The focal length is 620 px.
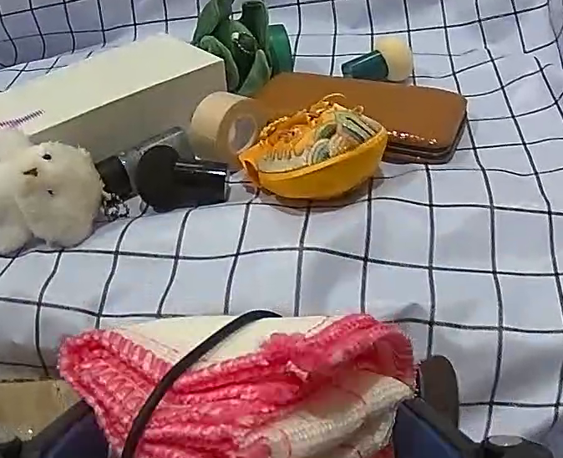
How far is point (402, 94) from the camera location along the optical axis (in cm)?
42.8

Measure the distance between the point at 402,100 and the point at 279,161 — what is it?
5.19 inches

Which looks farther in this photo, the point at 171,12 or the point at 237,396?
the point at 171,12

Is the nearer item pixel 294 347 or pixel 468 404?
pixel 294 347

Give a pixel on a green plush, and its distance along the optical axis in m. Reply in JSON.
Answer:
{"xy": [239, 38], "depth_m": 0.459}

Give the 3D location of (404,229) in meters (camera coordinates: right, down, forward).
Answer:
(0.066, 0.000, 0.330)

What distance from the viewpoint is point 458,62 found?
19.89 inches

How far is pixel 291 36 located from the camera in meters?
0.574

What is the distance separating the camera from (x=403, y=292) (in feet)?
1.007

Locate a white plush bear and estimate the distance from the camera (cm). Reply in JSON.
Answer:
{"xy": [17, 197], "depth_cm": 32.8}

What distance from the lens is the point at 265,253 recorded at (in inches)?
12.73

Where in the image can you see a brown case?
(374, 107)

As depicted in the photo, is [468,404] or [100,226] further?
[100,226]

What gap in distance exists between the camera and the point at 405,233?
0.328m

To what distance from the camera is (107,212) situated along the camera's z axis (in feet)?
1.210

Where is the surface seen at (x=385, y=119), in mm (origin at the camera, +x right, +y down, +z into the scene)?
(69, -72, 406)

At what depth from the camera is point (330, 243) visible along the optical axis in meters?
0.322

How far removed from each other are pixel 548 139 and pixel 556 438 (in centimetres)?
20.1

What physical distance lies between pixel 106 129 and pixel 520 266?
27.0 centimetres

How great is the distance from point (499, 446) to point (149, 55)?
418 millimetres
